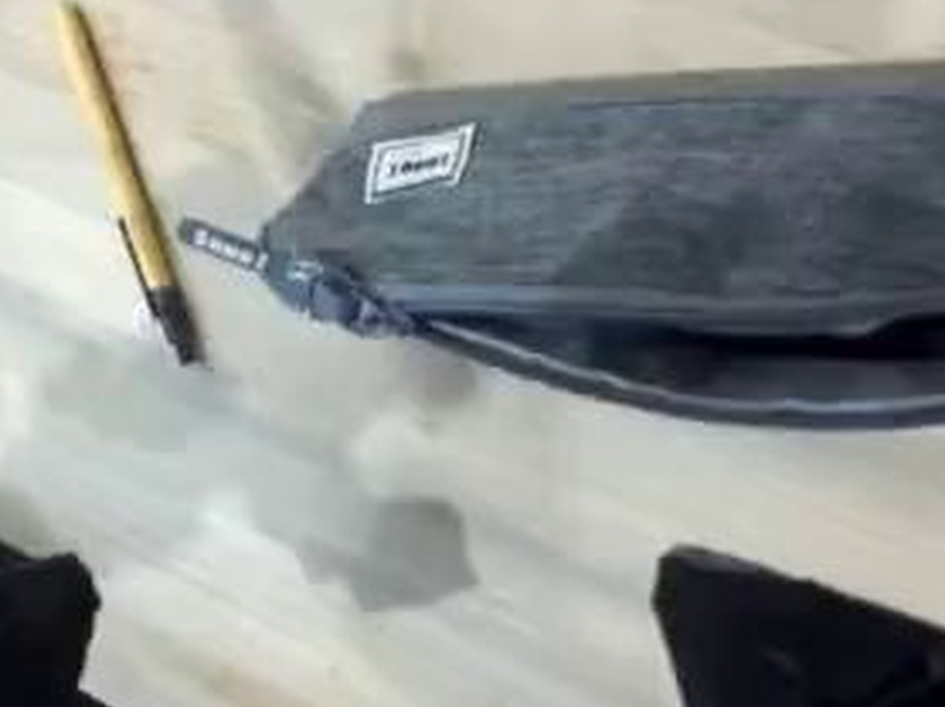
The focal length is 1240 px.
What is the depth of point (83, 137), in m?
0.498
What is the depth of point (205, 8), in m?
0.443
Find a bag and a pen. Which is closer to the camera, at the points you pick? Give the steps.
Bag: pixel (746, 246), depth ≈ 30.4 cm
Pen: pixel (83, 56), depth ≈ 47.4 cm
Compare the depths: 30.4 < 47.4
Closer to the camera: bag
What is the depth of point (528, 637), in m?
0.489
